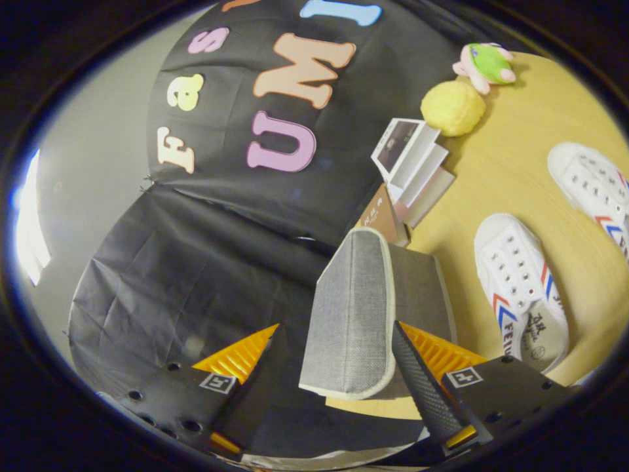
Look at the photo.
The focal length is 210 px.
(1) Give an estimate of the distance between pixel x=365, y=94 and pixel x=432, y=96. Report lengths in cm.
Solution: 35.5 cm or so.
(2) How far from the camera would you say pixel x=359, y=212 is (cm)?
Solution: About 104.9 cm from the camera.
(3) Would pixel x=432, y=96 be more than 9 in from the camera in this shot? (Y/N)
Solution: Y
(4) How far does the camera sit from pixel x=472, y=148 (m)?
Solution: Roughly 0.329 m from the viewpoint.
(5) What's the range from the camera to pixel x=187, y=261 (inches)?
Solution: Around 36.5 in.
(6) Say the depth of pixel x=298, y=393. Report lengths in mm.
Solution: Roughly 644 mm from the viewpoint.
